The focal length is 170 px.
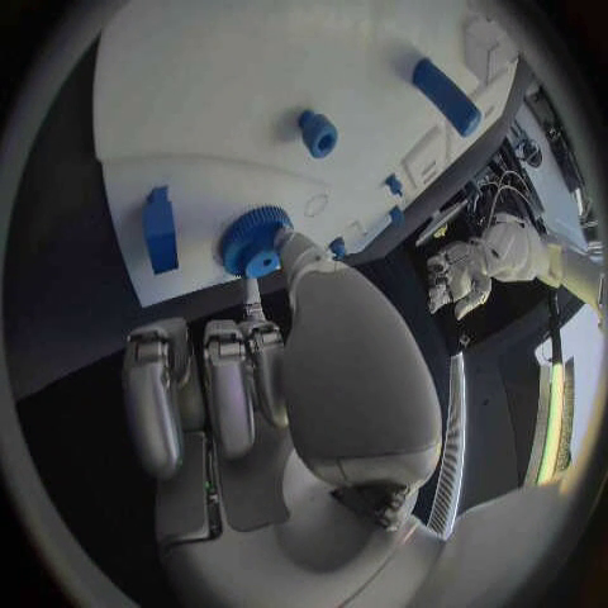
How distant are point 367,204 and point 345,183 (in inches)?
2.89

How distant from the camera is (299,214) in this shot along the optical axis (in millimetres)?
140

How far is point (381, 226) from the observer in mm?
293

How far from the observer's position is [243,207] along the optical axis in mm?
99

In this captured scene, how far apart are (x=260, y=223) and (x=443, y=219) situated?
67.12 inches

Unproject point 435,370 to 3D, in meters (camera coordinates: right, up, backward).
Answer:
(1.363, -0.537, -1.347)

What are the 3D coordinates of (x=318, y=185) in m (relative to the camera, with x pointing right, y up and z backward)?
(0.015, 0.073, -0.119)

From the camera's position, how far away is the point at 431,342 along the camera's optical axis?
1509mm

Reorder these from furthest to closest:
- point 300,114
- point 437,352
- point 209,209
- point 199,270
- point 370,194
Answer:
point 437,352, point 370,194, point 199,270, point 209,209, point 300,114

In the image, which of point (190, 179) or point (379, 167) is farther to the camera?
point (379, 167)

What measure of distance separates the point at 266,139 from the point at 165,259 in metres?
0.062

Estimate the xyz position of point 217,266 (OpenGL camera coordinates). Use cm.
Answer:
(-7.0, 2.5, -13.4)

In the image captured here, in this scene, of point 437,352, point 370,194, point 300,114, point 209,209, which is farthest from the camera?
point 437,352

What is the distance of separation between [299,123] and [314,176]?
0.179 ft

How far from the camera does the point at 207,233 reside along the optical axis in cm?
9.9

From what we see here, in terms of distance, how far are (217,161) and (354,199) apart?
0.472 ft

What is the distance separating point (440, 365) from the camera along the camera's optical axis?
4.842ft

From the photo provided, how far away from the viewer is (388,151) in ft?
0.380

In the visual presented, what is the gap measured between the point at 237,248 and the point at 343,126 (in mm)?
97

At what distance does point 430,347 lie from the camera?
4.733 feet

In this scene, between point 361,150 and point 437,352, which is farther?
point 437,352

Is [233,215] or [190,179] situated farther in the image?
[233,215]

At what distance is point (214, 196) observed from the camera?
80 millimetres
